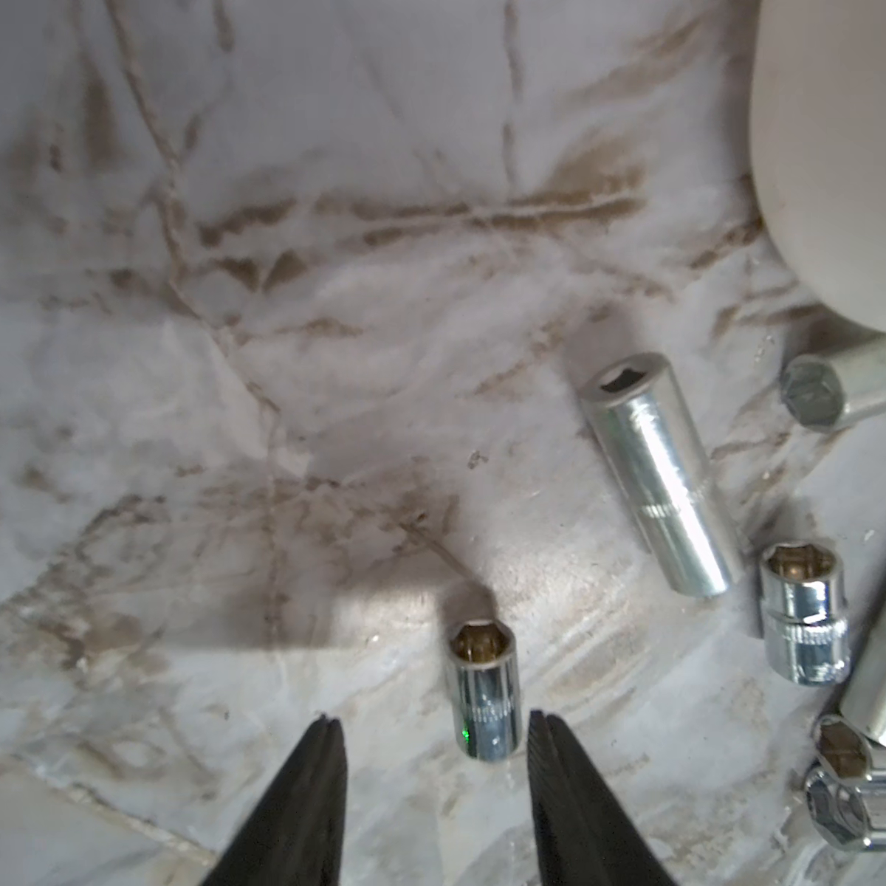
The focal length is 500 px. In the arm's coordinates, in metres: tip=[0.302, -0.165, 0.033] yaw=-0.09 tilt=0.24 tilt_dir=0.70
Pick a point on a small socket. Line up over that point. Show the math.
Small socket: at (485, 702)
Going straight down, the gripper lands at: (424, 663)
Error right in the picture ≈ 0.011 m
Error up in the picture ≈ -0.001 m
Picture right, in the arm's axes = (cos(yaw), sin(yaw)) = (cos(-0.09), sin(-0.09)) = (0.996, -0.090)
Picture up, in the arm's axes = (-sin(yaw), cos(yaw)) = (0.090, 0.996)
Move = error right * picture right + error up * picture up = 0.011 * (0.996, -0.090) + (-0.001) * (0.090, 0.996) = (0.011, -0.002) m
New position = tip + move = (0.302, -0.165) + (0.011, -0.002) = (0.313, -0.167) m
Distance to move = sqrt(0.011^2 + (-0.002)^2) = 0.011 m
Lined up to begin with (within 0.02 m)? 0.011 < 0.02, so yes
